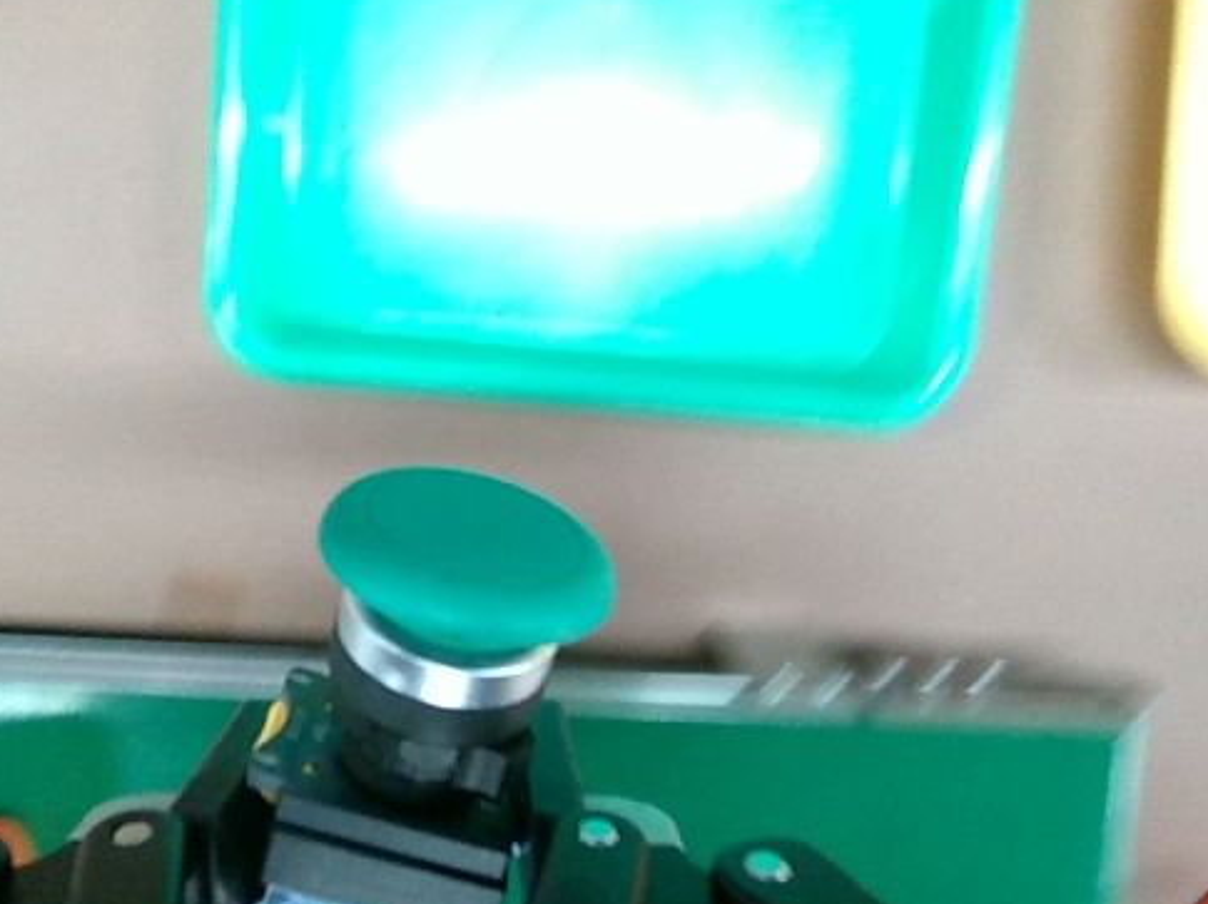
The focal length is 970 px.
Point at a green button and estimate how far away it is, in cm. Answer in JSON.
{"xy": [464, 559], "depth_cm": 13.6}
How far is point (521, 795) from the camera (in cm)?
13.1
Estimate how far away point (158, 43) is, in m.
0.34
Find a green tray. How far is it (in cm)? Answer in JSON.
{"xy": [613, 103], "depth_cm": 32.7}
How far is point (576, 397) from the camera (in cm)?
32.1
